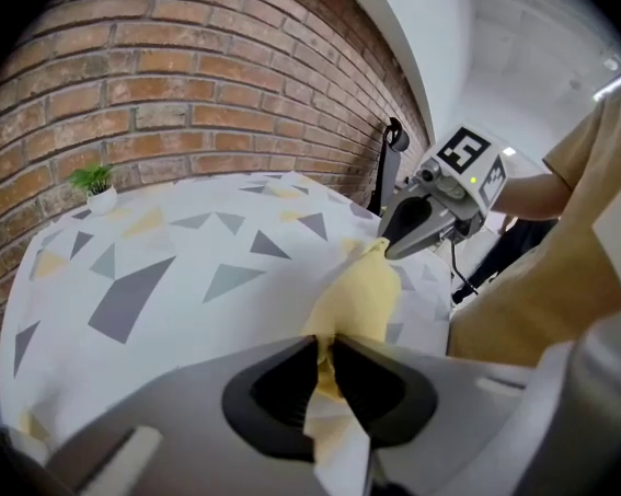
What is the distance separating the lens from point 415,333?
17.7 cm

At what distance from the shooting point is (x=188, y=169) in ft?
1.102

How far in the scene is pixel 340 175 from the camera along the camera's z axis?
83.1cm

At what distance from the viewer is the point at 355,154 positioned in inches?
31.99

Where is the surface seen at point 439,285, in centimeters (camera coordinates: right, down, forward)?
(26.2, 7.4, 27.4)

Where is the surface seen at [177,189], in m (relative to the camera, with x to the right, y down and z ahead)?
(-0.292, -0.130, 0.301)

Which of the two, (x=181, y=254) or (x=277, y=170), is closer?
(x=181, y=254)

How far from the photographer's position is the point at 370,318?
130 mm

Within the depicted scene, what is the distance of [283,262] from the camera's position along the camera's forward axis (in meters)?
0.221

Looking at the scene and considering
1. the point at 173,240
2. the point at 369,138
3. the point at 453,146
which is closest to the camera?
the point at 453,146

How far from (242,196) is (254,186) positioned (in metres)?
0.073

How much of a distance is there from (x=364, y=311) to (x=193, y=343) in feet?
0.502

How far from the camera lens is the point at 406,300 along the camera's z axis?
221 millimetres

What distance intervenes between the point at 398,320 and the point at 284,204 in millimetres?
313

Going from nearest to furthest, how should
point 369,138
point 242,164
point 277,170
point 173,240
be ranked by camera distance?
1. point 173,240
2. point 242,164
3. point 277,170
4. point 369,138

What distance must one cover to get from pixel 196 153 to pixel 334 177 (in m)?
0.636

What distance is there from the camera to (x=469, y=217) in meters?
0.136

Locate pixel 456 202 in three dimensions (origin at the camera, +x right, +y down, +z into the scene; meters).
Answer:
(0.171, -0.057, 0.151)

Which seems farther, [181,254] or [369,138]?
[369,138]

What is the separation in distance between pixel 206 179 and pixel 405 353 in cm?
49.7

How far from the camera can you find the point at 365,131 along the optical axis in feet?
2.444

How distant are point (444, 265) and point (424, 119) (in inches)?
60.91
